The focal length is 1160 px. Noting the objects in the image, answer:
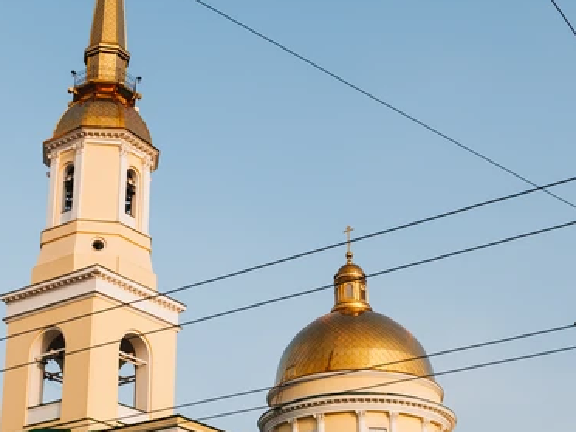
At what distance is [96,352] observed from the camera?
1470 inches

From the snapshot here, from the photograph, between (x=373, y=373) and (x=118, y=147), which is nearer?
(x=118, y=147)

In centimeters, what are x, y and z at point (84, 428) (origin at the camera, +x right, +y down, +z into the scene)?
(-643, 671, 3617)

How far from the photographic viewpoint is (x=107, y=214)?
40.7 metres

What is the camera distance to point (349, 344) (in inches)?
1992

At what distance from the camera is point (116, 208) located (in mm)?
40850

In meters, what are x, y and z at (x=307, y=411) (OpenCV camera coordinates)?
(0.82, 8.41, 49.88)

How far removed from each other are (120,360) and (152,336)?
155 cm

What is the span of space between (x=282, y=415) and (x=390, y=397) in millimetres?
4957

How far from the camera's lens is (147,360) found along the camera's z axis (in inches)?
1544

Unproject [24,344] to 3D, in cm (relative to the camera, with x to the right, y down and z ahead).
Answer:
(-912, 444, 3956)

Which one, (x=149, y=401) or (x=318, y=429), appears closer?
(x=149, y=401)

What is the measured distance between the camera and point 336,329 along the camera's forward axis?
51.6m

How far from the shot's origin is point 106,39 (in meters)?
44.5

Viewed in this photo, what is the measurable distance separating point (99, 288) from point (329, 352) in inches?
603

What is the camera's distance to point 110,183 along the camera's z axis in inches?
1623

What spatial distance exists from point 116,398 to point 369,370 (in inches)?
583

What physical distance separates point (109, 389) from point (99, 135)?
381 inches

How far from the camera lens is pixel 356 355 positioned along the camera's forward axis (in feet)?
165

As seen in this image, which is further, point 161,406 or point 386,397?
point 386,397

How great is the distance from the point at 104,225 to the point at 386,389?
15.4m
